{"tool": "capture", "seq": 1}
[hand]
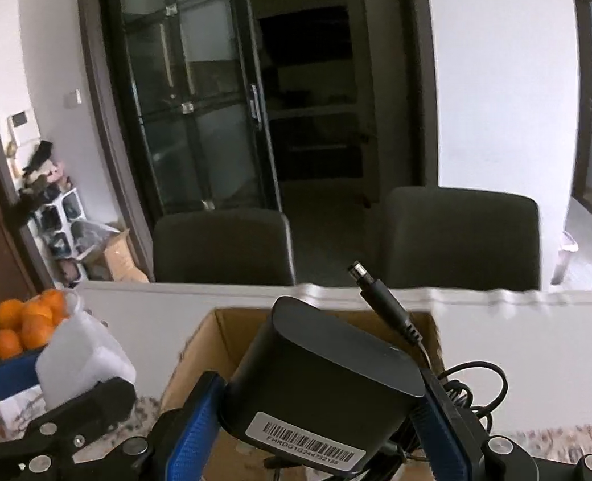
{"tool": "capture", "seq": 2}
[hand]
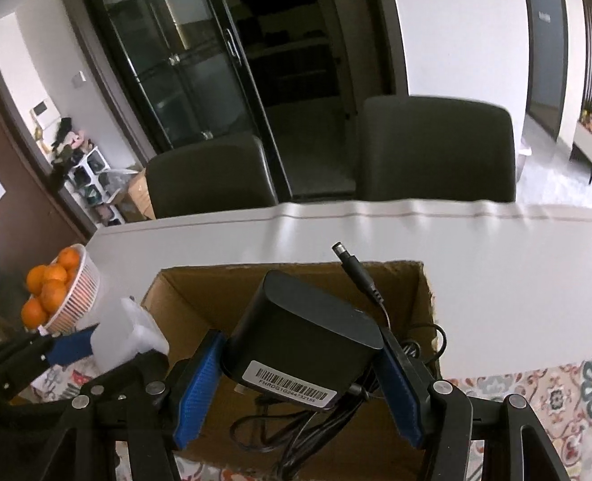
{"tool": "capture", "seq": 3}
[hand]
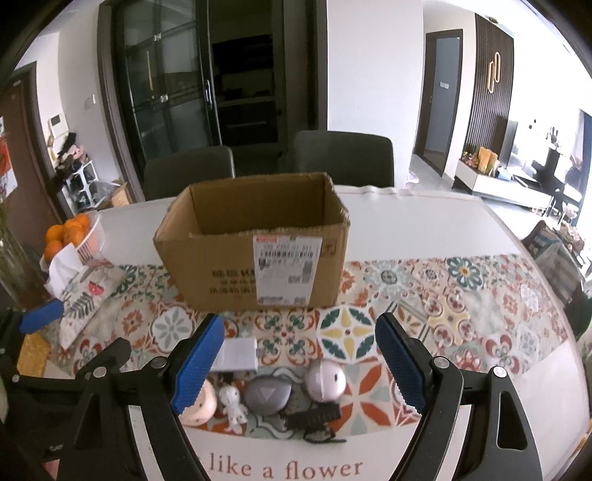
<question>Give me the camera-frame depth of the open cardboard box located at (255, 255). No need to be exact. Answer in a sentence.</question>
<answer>The distance from the camera to the open cardboard box located at (255, 255) is 0.26 m.</answer>
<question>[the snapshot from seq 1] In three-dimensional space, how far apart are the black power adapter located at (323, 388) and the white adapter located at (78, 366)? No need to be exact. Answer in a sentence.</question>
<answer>In the real scene, the black power adapter located at (323, 388) and the white adapter located at (78, 366) are separated by 0.11 m, point to point.</answer>
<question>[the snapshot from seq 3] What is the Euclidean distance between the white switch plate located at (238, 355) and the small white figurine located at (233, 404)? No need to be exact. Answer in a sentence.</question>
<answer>Taking depth into account, the white switch plate located at (238, 355) and the small white figurine located at (233, 404) are 0.07 m apart.</answer>
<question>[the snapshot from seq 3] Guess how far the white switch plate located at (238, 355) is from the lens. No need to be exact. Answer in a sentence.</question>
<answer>The photo places the white switch plate located at (238, 355) at a depth of 0.27 m.</answer>
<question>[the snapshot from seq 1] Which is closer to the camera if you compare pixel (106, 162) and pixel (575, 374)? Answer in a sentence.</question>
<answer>Weighing pixel (106, 162) against pixel (575, 374) for camera distance, the nearer is pixel (575, 374).</answer>
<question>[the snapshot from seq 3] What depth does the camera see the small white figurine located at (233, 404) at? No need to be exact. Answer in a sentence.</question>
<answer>The z-distance from the camera to the small white figurine located at (233, 404) is 0.22 m.</answer>
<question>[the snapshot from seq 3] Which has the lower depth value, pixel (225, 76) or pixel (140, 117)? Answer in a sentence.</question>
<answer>Comparing pixel (225, 76) and pixel (140, 117), the smaller distance from the camera belongs to pixel (140, 117).</answer>
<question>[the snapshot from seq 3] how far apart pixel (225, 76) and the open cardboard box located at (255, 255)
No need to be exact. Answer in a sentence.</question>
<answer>Going straight from pixel (225, 76) to the open cardboard box located at (255, 255) covers 2.67 m.</answer>
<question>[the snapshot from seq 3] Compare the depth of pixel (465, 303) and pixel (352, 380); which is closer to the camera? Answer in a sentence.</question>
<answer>Looking at pixel (465, 303) and pixel (352, 380), the camera sits closer to pixel (352, 380).</answer>
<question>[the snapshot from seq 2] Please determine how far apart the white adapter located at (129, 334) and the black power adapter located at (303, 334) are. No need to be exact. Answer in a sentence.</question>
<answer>The black power adapter located at (303, 334) lies at a distance from the white adapter located at (129, 334) of about 0.10 m.</answer>
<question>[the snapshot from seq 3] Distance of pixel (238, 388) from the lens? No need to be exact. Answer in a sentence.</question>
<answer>Relative to the camera, pixel (238, 388) sits at a depth of 0.25 m.</answer>
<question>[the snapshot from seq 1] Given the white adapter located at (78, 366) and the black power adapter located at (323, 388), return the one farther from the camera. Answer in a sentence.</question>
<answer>Out of the white adapter located at (78, 366) and the black power adapter located at (323, 388), the one further from the camera is the white adapter.</answer>
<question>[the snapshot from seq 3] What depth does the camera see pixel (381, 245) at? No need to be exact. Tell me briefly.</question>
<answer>The camera is separated from pixel (381, 245) by 0.45 m.</answer>
